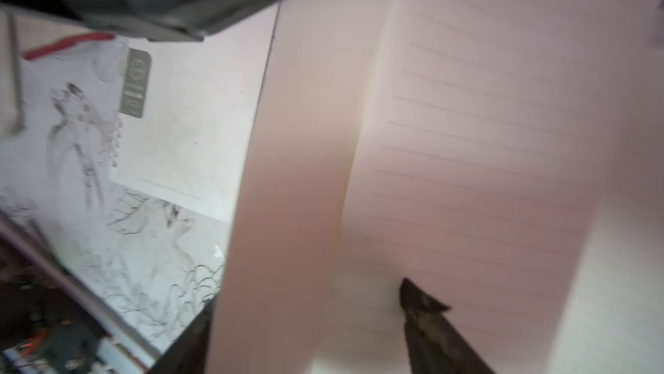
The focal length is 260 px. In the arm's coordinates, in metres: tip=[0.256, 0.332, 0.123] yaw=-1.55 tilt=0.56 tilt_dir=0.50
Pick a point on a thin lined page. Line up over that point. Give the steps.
Thin lined page: pixel (530, 95)
Going straight down, the gripper lands at: (359, 231)
Error right in the picture ~ 0.076 m
Error up in the picture ~ 0.072 m
Picture right, in the arm's axes = (cos(yaw), sin(yaw)) = (cos(-1.55), sin(-1.55)) = (0.021, -1.000)
Picture up, in the arm's axes = (-sin(yaw), cos(yaw)) = (1.000, 0.021)
Move = error right * picture right + error up * picture up = 0.076 * (0.021, -1.000) + 0.072 * (1.000, 0.021) = (0.074, -0.074) m
New position = tip + move = (0.256, 0.332) + (0.074, -0.074) = (0.330, 0.258) m
Length of the move = sqrt(0.074**2 + (-0.074)**2) = 0.105 m
Lined up before the move (within 0.02 m)? 0.105 >= 0.02, so no
